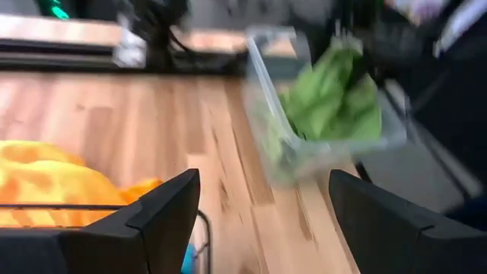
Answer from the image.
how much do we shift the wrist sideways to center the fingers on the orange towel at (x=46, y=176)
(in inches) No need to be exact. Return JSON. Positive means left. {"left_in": 10}
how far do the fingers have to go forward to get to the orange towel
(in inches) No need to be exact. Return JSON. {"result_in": 7}
